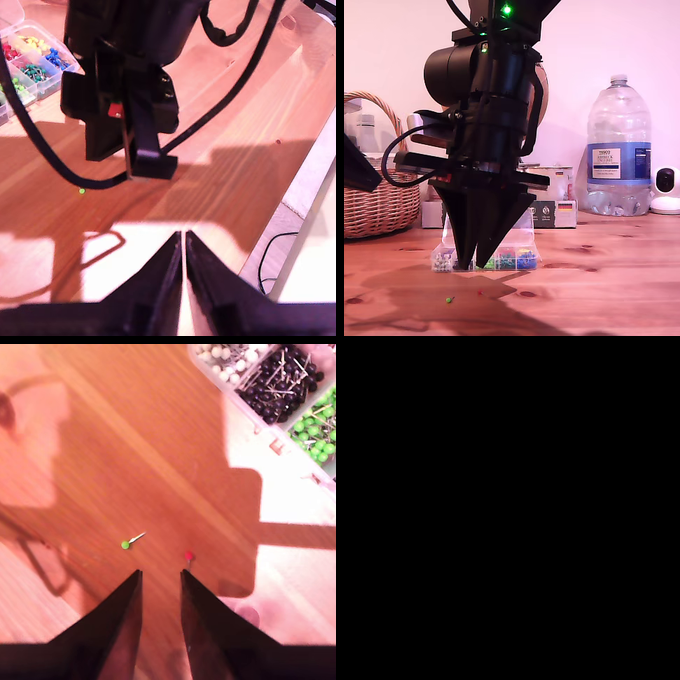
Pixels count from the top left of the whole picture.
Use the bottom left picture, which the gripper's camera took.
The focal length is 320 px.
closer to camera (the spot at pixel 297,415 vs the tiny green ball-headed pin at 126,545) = The spot at pixel 297,415.
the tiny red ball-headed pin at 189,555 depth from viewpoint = 15.4 centimetres.
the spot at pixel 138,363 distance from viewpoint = 13.8 centimetres.
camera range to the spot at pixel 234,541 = 15.2 centimetres.
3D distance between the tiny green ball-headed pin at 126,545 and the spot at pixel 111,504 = 2.2 centimetres.
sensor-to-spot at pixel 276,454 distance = 14.0 centimetres.
